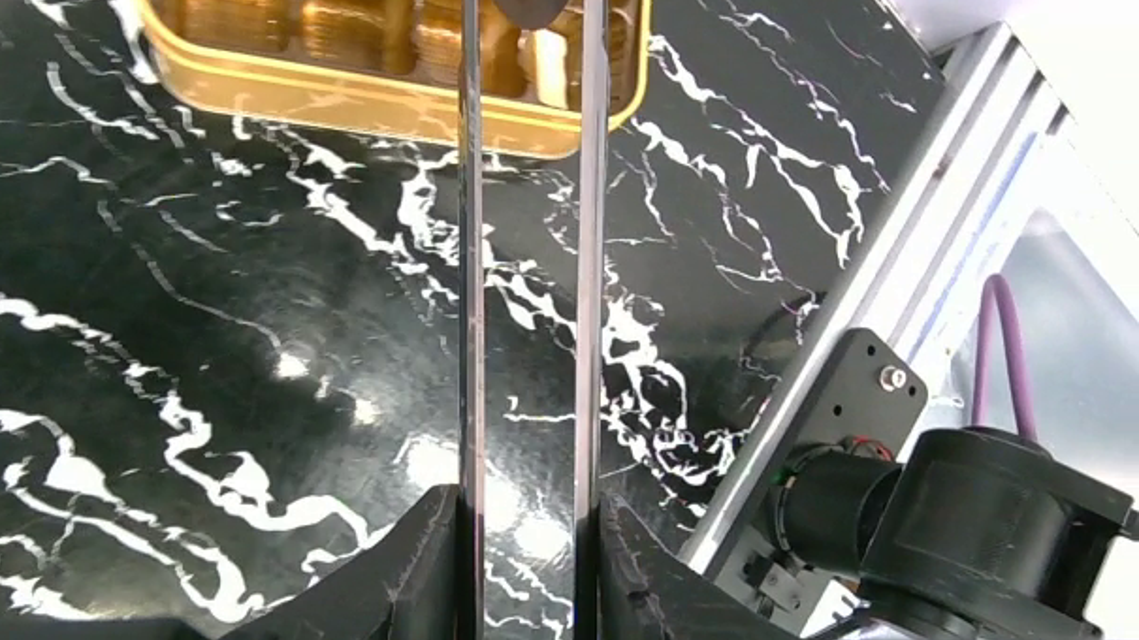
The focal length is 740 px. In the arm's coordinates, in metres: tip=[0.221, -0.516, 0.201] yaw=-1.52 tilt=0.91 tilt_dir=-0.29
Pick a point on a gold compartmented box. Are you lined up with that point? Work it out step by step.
Gold compartmented box: pixel (313, 38)
Spot straight below the gripper: (368, 443)
Error right in the image ~ -0.025 m
Error up in the image ~ 0.161 m
Image right, in the arm's axes = (cos(yaw), sin(yaw)) = (cos(-1.52), sin(-1.52)) = (0.051, -0.999)
Image up, in the arm's axes = (-sin(yaw), cos(yaw)) = (0.999, 0.051)
Move = error right * image right + error up * image up = -0.025 * (0.051, -0.999) + 0.161 * (0.999, 0.051) = (0.160, 0.033) m
New position = tip + move = (0.221, -0.516) + (0.160, 0.033) = (0.381, -0.483) m
Length of the move = sqrt(0.160**2 + 0.033**2) = 0.163 m
Lined up (within 0.02 m)? 0.163 >= 0.02, so no
